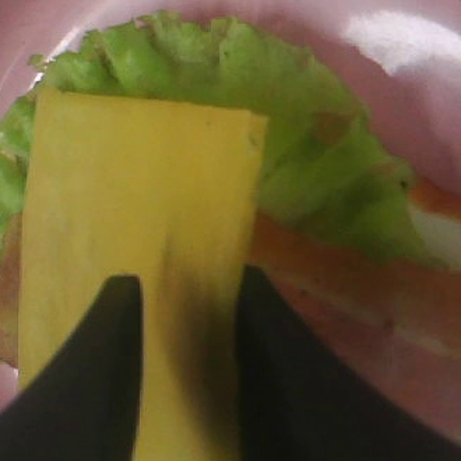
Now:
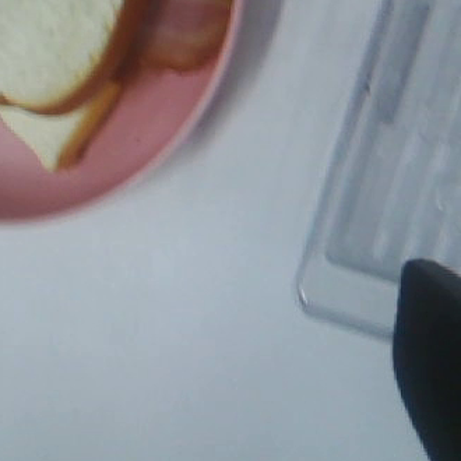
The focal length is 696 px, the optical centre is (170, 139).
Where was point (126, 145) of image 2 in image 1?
out of view
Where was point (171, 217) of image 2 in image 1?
out of view
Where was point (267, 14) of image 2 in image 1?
out of view
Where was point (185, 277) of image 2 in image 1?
out of view
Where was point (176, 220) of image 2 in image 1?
out of view
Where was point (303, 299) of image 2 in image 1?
out of view
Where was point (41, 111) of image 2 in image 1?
out of view
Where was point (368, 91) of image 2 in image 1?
out of view
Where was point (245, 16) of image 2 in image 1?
out of view
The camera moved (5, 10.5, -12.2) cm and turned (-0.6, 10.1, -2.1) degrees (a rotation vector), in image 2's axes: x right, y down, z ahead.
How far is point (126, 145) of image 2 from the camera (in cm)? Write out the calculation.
Match in image 1: out of view, so can't triangulate
Depth ≈ 29.7 cm
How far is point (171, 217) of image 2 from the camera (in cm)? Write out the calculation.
Match in image 1: out of view, so can't triangulate
Depth ≈ 30.3 cm
